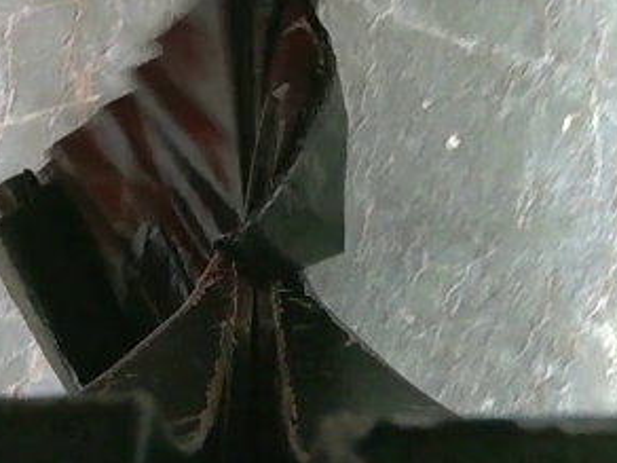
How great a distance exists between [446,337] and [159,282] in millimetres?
73

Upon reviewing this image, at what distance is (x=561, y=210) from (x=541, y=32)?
4.1 cm

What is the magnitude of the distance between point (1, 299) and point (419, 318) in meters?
0.117

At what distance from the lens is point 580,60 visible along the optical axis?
7.34 inches

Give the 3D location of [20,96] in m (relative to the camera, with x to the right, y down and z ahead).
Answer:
(-0.079, -0.037, 0.220)

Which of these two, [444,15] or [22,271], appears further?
[22,271]

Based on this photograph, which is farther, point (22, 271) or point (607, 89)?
point (22, 271)

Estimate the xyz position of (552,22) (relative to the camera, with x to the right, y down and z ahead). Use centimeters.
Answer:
(5.5, -4.7, 18.6)

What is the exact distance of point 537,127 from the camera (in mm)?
192

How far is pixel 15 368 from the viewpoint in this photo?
0.779 ft

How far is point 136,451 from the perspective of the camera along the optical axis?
0.118ft

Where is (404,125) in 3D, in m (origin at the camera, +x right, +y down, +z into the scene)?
(0.023, -0.025, 0.198)

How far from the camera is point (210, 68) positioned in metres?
0.198

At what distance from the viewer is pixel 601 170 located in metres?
0.191

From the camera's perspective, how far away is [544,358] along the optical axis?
0.203 m

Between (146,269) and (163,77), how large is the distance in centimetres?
4.9

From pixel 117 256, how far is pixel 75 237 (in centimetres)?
1.3

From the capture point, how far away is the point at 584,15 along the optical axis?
18.4cm

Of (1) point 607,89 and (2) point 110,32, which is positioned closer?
(1) point 607,89

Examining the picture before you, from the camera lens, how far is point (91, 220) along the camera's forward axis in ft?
0.708

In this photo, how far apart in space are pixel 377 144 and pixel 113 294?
0.078m
